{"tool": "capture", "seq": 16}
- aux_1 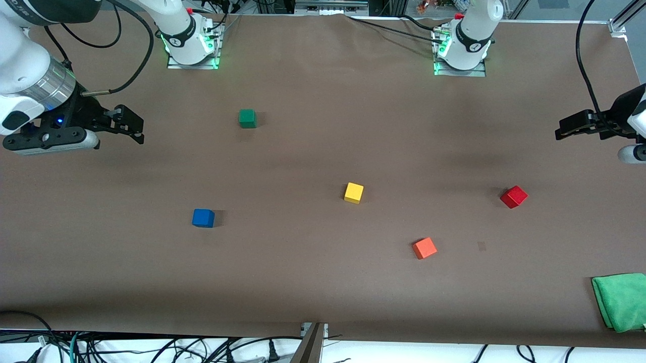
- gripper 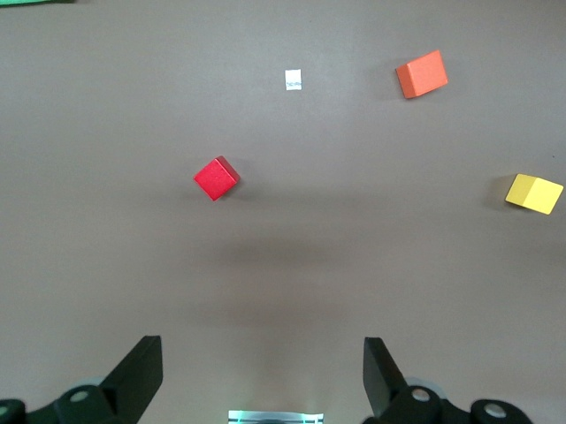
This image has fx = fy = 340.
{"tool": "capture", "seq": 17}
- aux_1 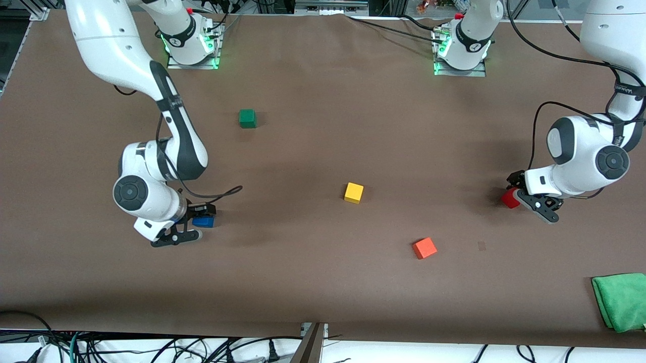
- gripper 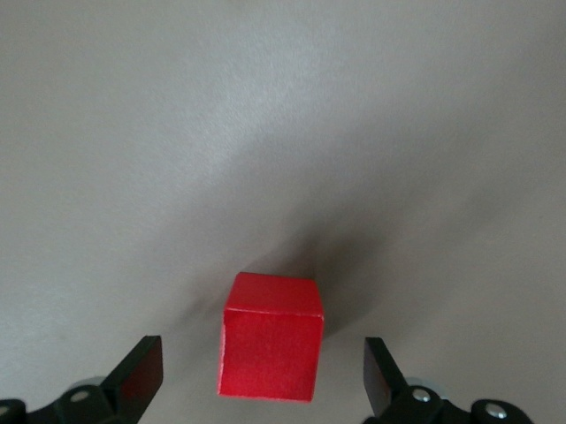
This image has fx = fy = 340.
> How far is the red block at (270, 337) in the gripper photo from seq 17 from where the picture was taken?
I'd say 5.9 in.
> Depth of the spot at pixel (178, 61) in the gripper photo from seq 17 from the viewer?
The depth is 7.2 in.
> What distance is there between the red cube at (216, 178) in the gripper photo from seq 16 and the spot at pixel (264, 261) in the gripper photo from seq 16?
It's about 7.0 in.
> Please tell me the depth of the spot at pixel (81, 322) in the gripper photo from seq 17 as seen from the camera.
The depth is 8.2 in.
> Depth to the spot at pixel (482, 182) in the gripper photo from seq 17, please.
Estimated at 7.8 in.
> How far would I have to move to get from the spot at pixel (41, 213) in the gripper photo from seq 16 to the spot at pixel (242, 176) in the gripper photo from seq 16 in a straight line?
Just about 13.8 in.
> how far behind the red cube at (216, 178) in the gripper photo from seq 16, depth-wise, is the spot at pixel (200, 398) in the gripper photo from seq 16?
6.6 in behind.
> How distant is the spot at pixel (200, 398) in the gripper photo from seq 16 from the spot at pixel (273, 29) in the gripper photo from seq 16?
Somewhere around 27.4 in.
